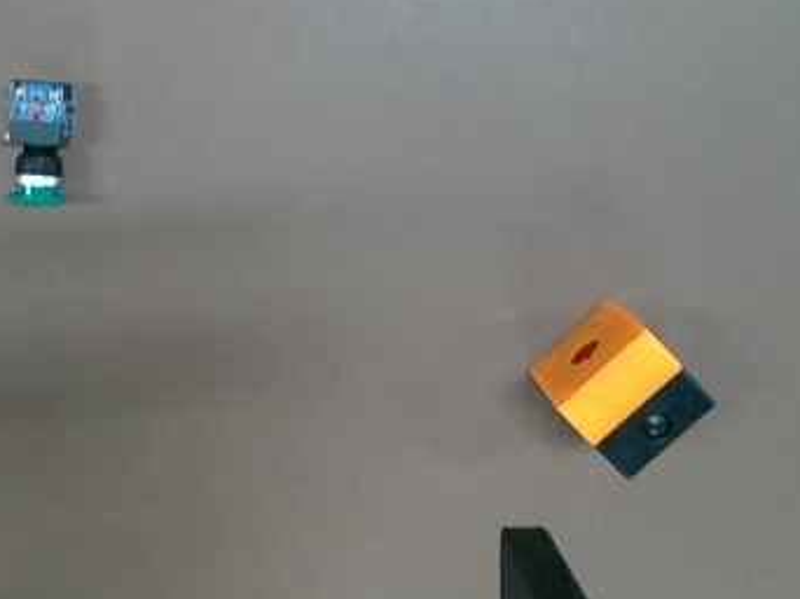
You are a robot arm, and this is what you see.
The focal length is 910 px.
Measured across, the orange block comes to 7.2 cm.
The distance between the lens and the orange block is 53.6 cm.
